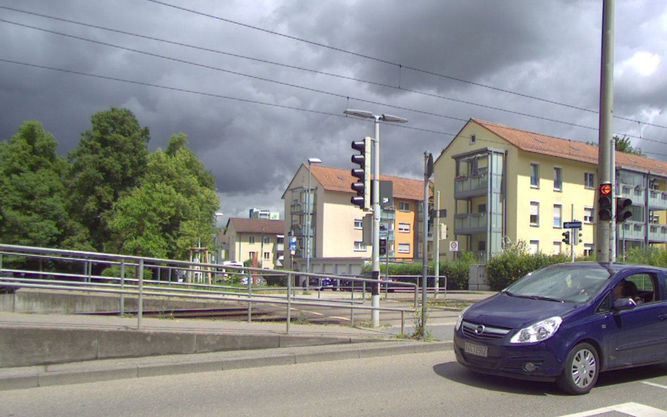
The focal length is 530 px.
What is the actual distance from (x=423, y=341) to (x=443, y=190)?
115 feet

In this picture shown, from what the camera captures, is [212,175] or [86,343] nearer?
[86,343]

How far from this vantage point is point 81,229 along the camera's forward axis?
5417 cm

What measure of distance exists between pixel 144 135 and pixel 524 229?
44342 mm

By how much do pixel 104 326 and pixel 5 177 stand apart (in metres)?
59.3

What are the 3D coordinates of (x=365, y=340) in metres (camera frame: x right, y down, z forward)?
(0.49, 1.98, 8.10)

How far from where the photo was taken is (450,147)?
42010 mm

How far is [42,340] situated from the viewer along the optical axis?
20.4ft

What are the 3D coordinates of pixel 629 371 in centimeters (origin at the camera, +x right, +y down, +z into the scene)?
(399, 209, 682)

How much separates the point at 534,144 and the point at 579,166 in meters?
4.80

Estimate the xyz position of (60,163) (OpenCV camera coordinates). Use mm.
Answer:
(-32125, -4981, 63822)

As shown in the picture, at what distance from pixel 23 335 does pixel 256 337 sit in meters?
2.84

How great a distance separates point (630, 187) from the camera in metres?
40.2

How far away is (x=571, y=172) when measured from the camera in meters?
39.4

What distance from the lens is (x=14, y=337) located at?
6.08 meters

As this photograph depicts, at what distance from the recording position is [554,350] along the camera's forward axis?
595cm

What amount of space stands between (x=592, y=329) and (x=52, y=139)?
65.8 meters

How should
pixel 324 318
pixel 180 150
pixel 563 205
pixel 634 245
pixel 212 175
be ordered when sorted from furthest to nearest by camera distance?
pixel 212 175, pixel 180 150, pixel 563 205, pixel 634 245, pixel 324 318

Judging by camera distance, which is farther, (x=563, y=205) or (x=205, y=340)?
(x=563, y=205)

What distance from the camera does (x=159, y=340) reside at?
22.2 feet

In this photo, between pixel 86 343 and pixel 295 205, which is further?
pixel 295 205

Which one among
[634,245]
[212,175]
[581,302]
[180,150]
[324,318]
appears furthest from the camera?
[212,175]

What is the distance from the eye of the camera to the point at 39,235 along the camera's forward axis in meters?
58.1
